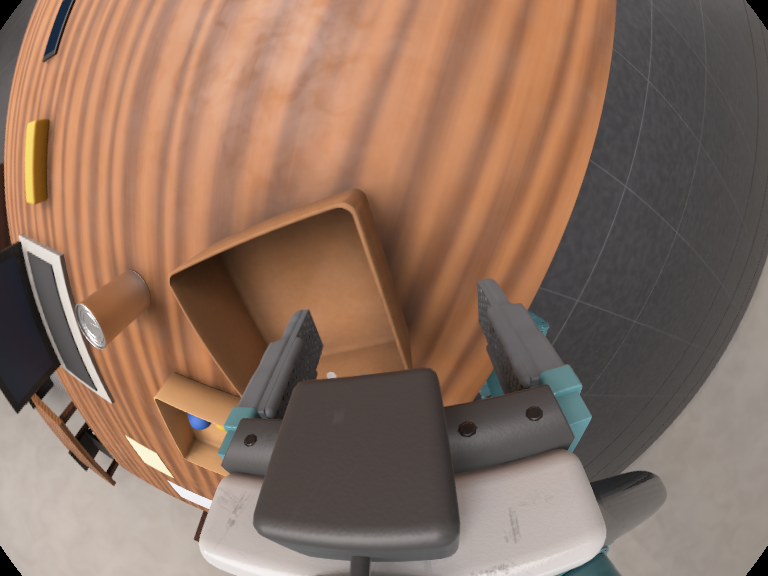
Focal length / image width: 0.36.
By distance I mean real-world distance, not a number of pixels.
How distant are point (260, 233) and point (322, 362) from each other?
0.570ft

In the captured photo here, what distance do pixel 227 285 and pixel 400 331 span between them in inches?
6.92

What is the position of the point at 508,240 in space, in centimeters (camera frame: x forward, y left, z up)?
(24.5, -11.9, 4.5)

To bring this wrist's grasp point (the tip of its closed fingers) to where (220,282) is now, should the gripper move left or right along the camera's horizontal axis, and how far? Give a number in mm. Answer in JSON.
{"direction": "left", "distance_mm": 164}

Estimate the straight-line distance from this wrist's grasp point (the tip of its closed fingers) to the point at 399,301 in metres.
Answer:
0.117

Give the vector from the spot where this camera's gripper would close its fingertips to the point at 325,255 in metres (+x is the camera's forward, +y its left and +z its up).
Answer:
(0.092, 0.060, 0.046)

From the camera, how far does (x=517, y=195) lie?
0.740 feet

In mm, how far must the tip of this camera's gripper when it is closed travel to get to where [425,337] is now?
146

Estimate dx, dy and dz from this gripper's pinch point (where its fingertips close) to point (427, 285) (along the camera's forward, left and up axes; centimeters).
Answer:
(10.9, -3.5, 1.8)

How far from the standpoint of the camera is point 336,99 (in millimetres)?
191

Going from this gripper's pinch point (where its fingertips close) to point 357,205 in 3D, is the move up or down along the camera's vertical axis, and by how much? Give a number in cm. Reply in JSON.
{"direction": "up", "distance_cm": 6.6}

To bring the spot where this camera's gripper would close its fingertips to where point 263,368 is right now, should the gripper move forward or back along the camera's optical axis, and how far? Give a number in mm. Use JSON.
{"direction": "back", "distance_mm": 44}

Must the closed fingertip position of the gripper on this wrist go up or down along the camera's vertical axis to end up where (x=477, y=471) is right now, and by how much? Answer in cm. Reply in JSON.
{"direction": "down", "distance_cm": 2.5}

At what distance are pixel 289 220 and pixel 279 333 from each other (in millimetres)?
173

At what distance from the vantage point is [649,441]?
6.847 ft

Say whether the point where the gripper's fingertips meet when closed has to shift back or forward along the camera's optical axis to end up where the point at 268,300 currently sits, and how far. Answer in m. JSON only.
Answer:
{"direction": "forward", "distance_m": 0.113}

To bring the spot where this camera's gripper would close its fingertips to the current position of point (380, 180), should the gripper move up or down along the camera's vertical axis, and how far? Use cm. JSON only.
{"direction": "up", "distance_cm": 10.6}

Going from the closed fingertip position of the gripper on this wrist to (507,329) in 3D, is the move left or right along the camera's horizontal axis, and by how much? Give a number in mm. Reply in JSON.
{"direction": "right", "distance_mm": 44}

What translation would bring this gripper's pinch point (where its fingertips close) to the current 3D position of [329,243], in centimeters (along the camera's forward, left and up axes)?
(8.7, 5.5, 5.6)

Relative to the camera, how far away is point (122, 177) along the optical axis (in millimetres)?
205
